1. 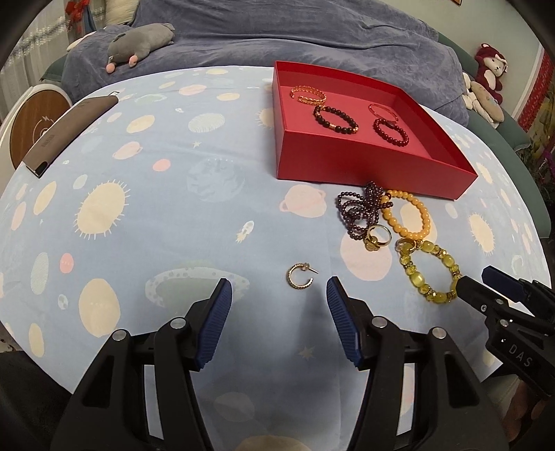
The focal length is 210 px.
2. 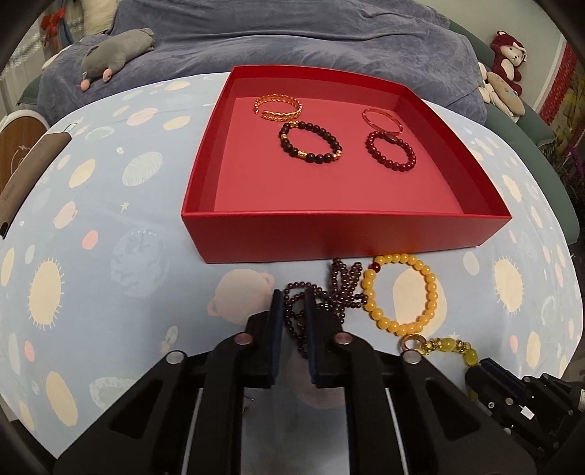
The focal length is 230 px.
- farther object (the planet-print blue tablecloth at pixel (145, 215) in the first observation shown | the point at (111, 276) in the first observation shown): The planet-print blue tablecloth at pixel (145, 215) in the first observation shown.
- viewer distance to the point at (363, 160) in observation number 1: 16.1 cm.
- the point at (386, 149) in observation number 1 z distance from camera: 14.9 cm.
